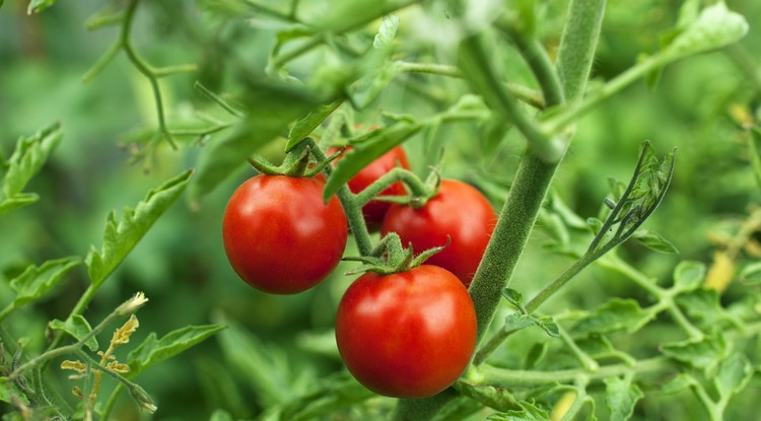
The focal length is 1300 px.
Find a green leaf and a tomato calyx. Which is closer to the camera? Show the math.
Green leaf: at (250, 133), depth ≈ 33.8 cm
Tomato calyx: at (392, 257), depth ≈ 44.1 cm
Comparison: 33.8 < 44.1
Closer to the camera: green leaf
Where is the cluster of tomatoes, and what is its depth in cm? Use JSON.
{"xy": [374, 306], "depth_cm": 43.2}
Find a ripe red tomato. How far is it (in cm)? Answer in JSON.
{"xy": [407, 331], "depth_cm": 42.9}
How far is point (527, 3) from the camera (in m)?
0.339
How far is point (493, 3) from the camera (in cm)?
34.2
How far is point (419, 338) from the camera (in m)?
0.427
